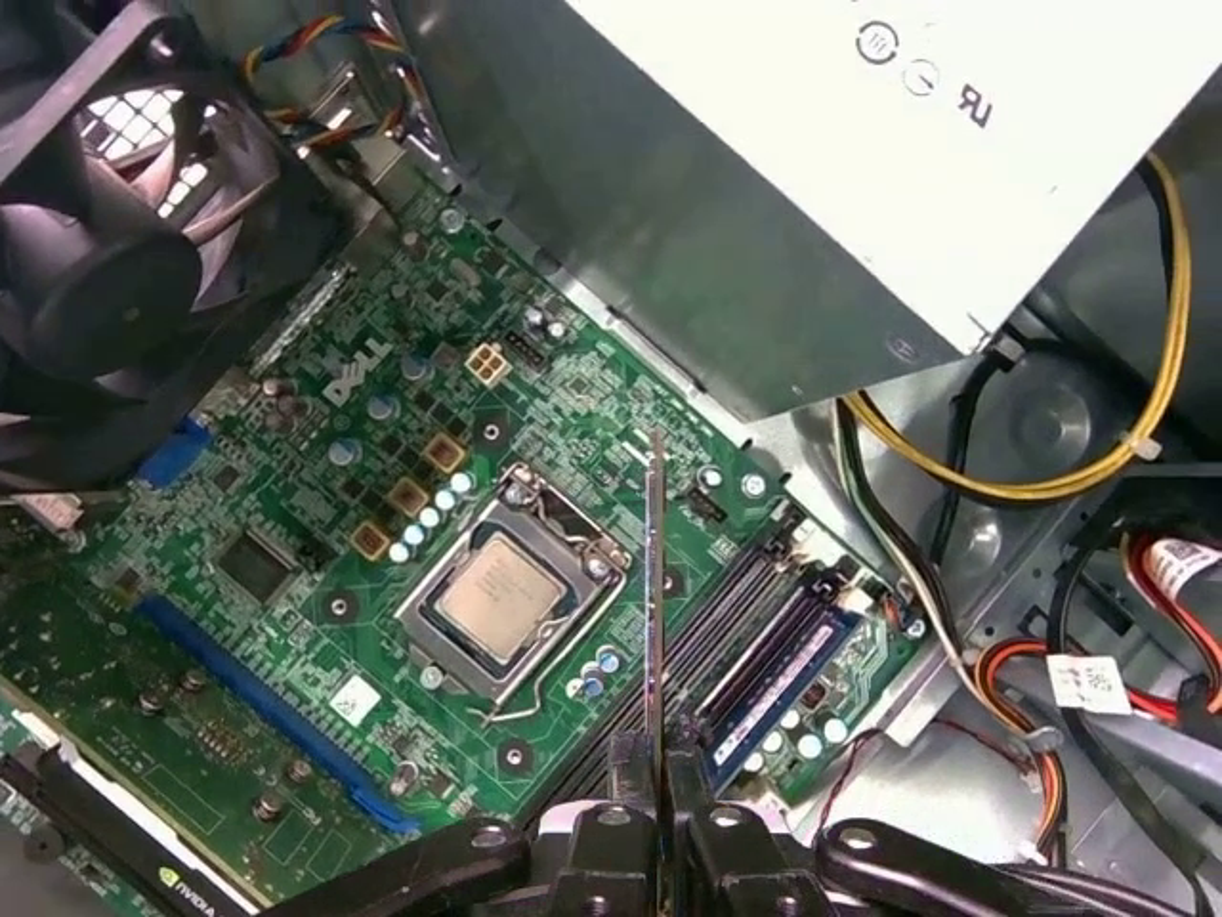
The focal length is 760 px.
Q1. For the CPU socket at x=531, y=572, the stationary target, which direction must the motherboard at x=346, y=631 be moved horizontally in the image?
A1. Right

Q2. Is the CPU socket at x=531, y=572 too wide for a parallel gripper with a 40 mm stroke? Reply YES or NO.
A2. YES

